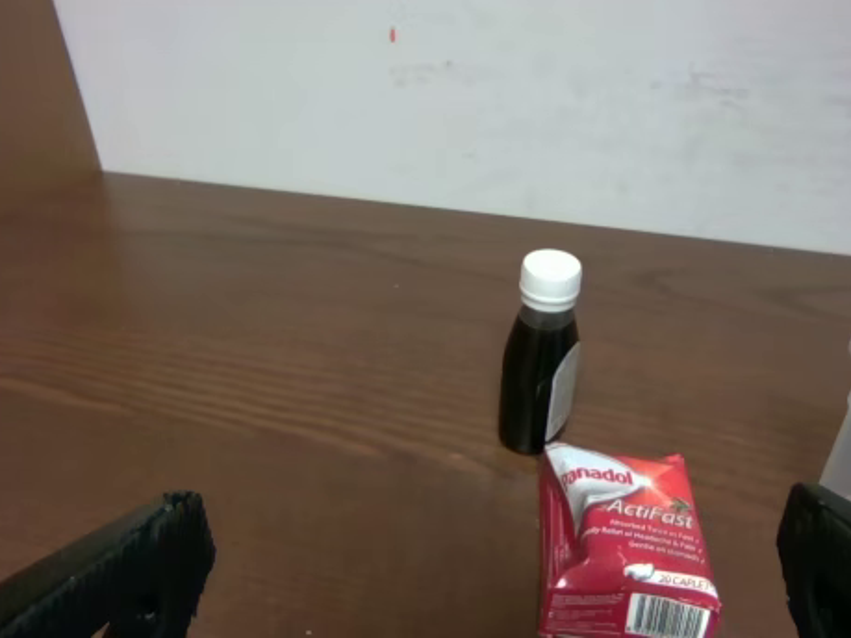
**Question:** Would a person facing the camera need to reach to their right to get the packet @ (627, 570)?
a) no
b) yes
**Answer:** a)

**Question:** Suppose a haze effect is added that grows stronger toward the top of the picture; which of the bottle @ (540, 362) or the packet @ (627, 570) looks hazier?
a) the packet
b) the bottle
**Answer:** b)

